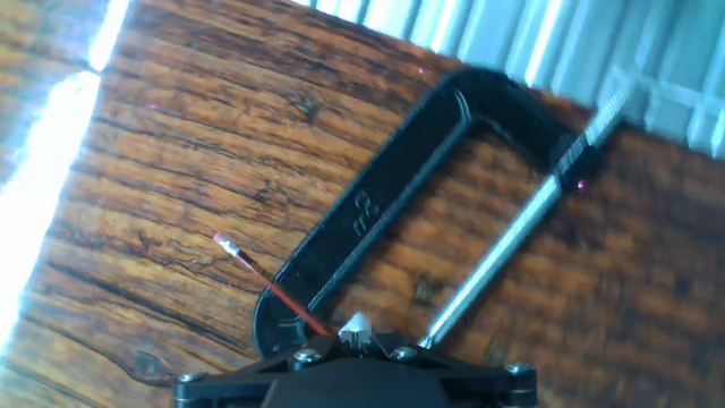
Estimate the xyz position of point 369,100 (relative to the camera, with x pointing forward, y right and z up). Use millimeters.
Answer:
(410, 3, 80)

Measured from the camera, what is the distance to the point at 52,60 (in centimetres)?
40.7

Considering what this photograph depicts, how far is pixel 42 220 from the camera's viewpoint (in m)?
0.41

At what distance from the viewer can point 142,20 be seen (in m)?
0.41

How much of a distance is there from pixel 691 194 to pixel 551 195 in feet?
0.40

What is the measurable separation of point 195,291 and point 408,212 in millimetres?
183

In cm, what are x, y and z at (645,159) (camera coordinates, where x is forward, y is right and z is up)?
(41.3, 22.4, 3.2)

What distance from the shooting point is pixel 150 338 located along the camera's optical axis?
41.3cm

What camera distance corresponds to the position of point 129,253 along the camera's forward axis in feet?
1.35

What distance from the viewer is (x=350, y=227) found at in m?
0.40

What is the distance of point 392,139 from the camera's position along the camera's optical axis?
399 millimetres

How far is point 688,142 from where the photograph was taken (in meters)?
0.41

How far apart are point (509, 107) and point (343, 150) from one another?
0.436 feet

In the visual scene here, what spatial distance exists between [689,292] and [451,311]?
197mm

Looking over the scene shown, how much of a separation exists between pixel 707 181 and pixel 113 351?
0.50 meters

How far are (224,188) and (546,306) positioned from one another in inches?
10.88

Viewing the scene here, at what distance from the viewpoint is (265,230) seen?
41.2 cm

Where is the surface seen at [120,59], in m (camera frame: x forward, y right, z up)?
(0.407, -0.194, 0.111)
